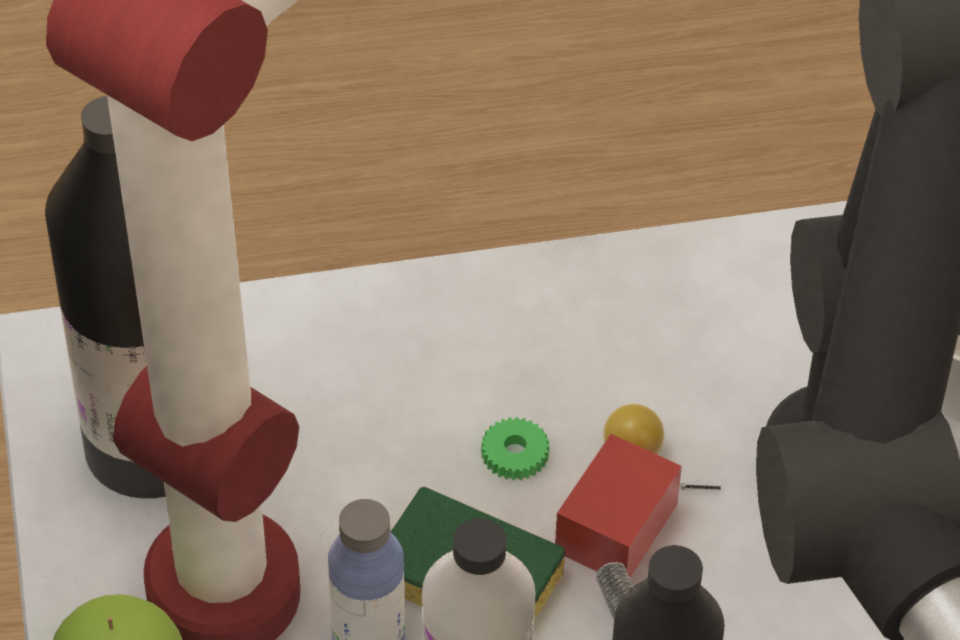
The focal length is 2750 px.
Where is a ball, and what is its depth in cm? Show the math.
Pixel: (636, 426)
Edge pixels: (606, 420), (664, 432)
Size in the image = √((664 - 606)² + (432 - 420)²) = 59 px
Real size ≈ 3.8 cm
Depth = focal length × real size / size in the image = 2750 × 3.8 / 59 = 177.1 cm
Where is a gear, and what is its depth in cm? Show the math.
Pixel: (511, 460)
Edge pixels: (481, 449), (548, 449)
Size in the image = 548 - 481 = 67 px
Real size ≈ 4.4 cm
Depth = focal length × real size / size in the image = 2750 × 4.4 / 67 = 180.6 cm
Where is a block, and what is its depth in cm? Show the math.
Pixel: (618, 506)
Edge pixels: (581, 563), (652, 453)
Size in the image = √((652 - 581)² + (563 - 453)²) = 131 px
Real size ≈ 8.3 cm
Depth = focal length × real size / size in the image = 2750 × 8.3 / 131 = 174.2 cm
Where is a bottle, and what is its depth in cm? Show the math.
Pixel: (478, 589)
Edge pixels: (425, 578), (531, 578)
Size in the image = 531 - 425 = 106 px
Real size ≈ 6.1 cm
Depth = focal length × real size / size in the image = 2750 × 6.1 / 106 = 158.3 cm
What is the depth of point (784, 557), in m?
1.378
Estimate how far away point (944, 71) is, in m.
1.376
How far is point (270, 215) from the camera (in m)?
2.935
